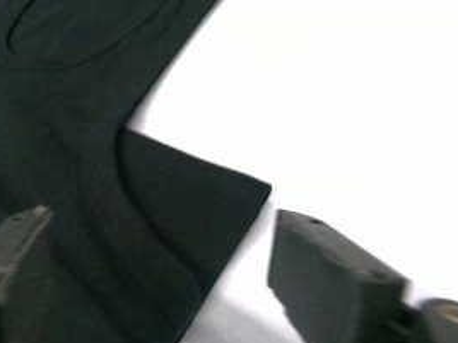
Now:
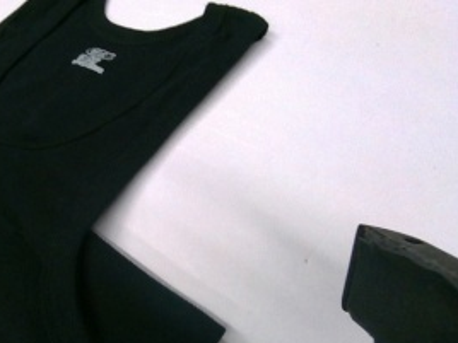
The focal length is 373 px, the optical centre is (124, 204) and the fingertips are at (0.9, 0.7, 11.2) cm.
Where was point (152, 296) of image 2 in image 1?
[193, 168]
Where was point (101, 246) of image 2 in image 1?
[137, 136]
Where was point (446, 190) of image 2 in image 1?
out of view
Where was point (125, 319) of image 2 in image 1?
[168, 193]
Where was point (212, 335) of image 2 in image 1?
[259, 193]
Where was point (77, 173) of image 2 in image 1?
[104, 80]
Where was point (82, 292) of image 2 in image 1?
[123, 176]
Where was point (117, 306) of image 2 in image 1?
[158, 182]
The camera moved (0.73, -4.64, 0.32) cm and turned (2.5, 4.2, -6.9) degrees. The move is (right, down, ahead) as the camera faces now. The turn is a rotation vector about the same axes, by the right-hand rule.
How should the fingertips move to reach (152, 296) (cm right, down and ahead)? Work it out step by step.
Match in image 1: (193, 168)
Lens distortion: small
Corrected for the turn = (193, 168) rotated by (-2.5, -4.2, 6.9) degrees = (168, 191)
Parallax in y = 191 - 296 = -105 px
Pixels from centre = 191 - 204 = -13 px
Depth = (focal length × move down - pixels from centre × move ahead) / parallax = (373 × (-4.64) - (-13) × 0.32) / (-105) = (-1730.72 - (-4.16)) / (-105) = -1726.56 / (-105) = 16.4 cm
Right of the camera = (x - centre x) × depth / focal length = (152 - 124) × 16.4 / 373 = 1.2 cm
Down from the camera = (y - centre y) × depth / focal length = (296 - 204) × 16.4 / 373 = 4.0 cm
Offset = (right, down, depth) - fingertips = (1.2, 4.0, 16.4) - (0.9, 0.7, 11.2) = (0.3, 3.3, 5.2) cm
Is that point where the fingertips would close? no
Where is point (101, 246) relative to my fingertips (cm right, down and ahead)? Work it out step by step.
Match in image 1: (137, 136)
Lens distortion: small
Corrected for the turn = (137, 136) rotated by (-2.5, -4.2, 6.9) degrees = (117, 153)
Parallax in y = 153 - 246 = -93 px
Pixels from centre = 153 - 204 = -51 px
Depth = (focal length × move down - pixels from centre × move ahead) / parallax = (373 × (-4.64) - (-51) × 0.32) / (-93) = (-1730.72 - (-16.32)) / (-93) = -1714.4 / (-93) = 18.4 cm
Right of the camera = (x - centre x) × depth / focal length = (101 - 124) × 18.4 / 373 = -1.1 cm
Down from the camera = (y - centre y) × depth / focal length = (246 - 204) × 18.4 / 373 = 2.1 cm
Offset = (right, down, depth) - fingertips = (-1.1, 2.1, 18.4) - (0.9, 0.7, 11.2) = (-2.0, 1.4, 7.2) cm
Is that point where the fingertips would close? no
